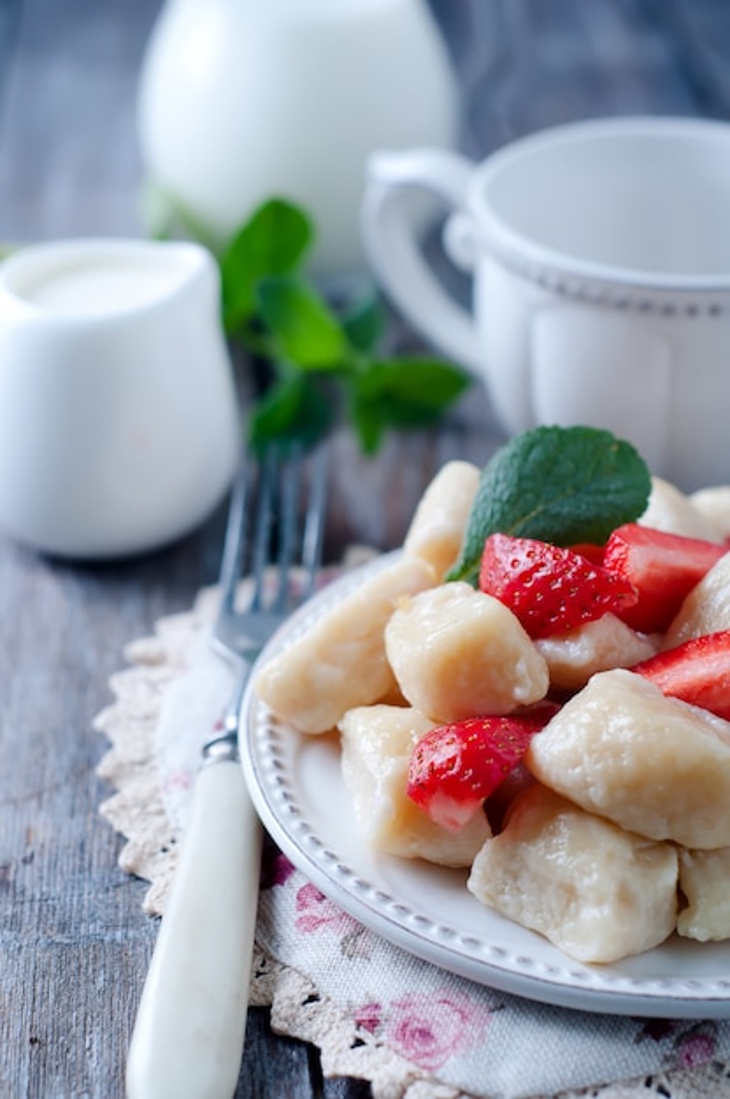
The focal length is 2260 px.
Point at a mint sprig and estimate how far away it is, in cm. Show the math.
Pixel: (311, 334)
Opposite edges: (150, 186), (423, 425)
Size in pixels = √((423 − 150)² + (425 − 186)²) = 363 px
Physical size ≈ 9.3 cm
Distance = focal length × physical size / size in pixels = 2260 × 9.3 / 363 = 57.9 cm
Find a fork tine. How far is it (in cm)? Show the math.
Pixel: (288, 525)
Opposite edges: (279, 611), (295, 445)
Size in pixels = √((295 − 279)² + (611 − 445)²) = 167 px
Physical size ≈ 3.9 cm
Distance = focal length × physical size / size in pixels = 2260 × 3.9 / 167 = 52.8 cm
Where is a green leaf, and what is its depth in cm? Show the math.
Pixel: (555, 490)
Opposite edges: (467, 525), (643, 459)
Size in pixels = √((643 − 467)² + (525 − 459)²) = 188 px
Physical size ≈ 3.6 cm
Distance = focal length × physical size / size in pixels = 2260 × 3.6 / 188 = 43.3 cm
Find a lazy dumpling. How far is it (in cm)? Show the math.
Pixel: (578, 878)
Opposite edges: (486, 841), (674, 920)
Size in pixels = √((674 − 486)² + (920 − 841)²) = 204 px
Physical size ≈ 3.5 cm
Distance = focal length × physical size / size in pixels = 2260 × 3.5 / 204 = 38.8 cm
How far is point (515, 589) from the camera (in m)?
0.417
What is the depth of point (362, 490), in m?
0.565
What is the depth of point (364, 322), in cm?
59.4
